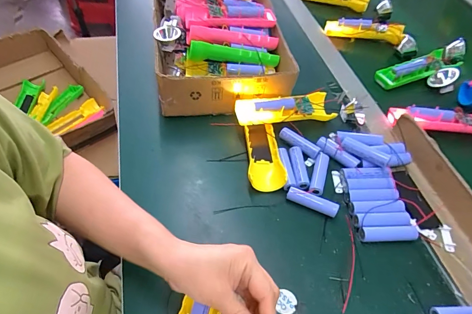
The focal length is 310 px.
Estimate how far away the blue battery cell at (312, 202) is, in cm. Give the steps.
Edge pixels: (287, 192), (337, 212)
True size ≈ 7.3 cm
Size in the image = √((337 − 287)² + (212 − 192)²) = 54 px
Distance from the camera = focal length × true size / size in the image = 310 × 7.3 / 54 = 41.9 cm
